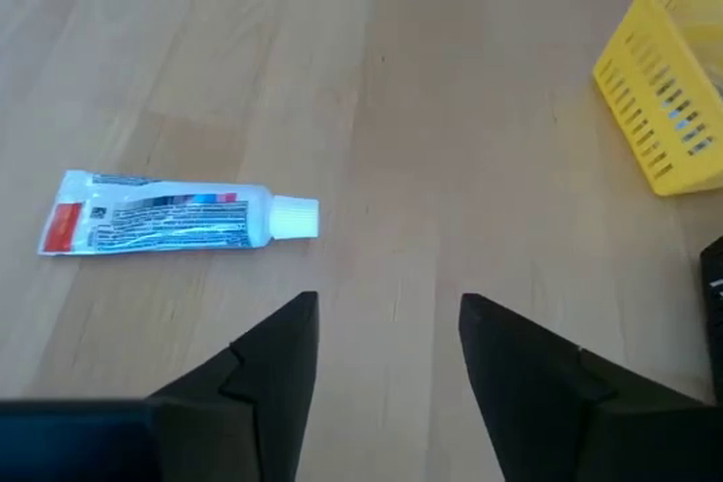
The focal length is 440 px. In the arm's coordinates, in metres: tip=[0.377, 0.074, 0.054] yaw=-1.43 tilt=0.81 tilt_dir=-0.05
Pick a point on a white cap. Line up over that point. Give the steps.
White cap: at (293, 218)
Where the gripper would land: (346, 358)
Error right in the picture ≈ -0.024 m
Error up in the picture ≈ 0.051 m
Picture right, in the arm's axes = (cos(yaw), sin(yaw)) = (cos(-1.43), sin(-1.43)) = (0.140, -0.990)
Picture up, in the arm's axes = (-sin(yaw), cos(yaw)) = (0.990, 0.140)
Move = error right × picture right + error up × picture up = -0.024 × (0.140, -0.990) + 0.051 × (0.990, 0.140) = (0.047, 0.031) m
New position = tip + move = (0.377, 0.074) + (0.047, 0.031) = (0.424, 0.105) m
Length of the move = √(0.047² + 0.031²) = 0.056 m
Already lined up (within 0.02 m)? 0.056 ≥ 0.02, so no
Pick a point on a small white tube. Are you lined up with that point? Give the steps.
Small white tube: at (118, 213)
Where the gripper would land: (346, 358)
Error right in the picture ≈ -0.090 m
Error up in the picture ≈ 0.048 m
Picture right, in the arm's axes = (cos(yaw), sin(yaw)) = (cos(-1.43), sin(-1.43)) = (0.140, -0.990)
Picture up, in the arm's axes = (-sin(yaw), cos(yaw)) = (0.990, 0.140)
Move = error right × picture right + error up × picture up = -0.090 × (0.140, -0.990) + 0.048 × (0.990, 0.140) = (0.035, 0.096) m
New position = tip + move = (0.377, 0.074) + (0.035, 0.096) = (0.412, 0.170) m
Length of the move = √(0.035² + 0.096²) = 0.102 m
Lined up (within 0.02 m)? 0.102 ≥ 0.02, so no
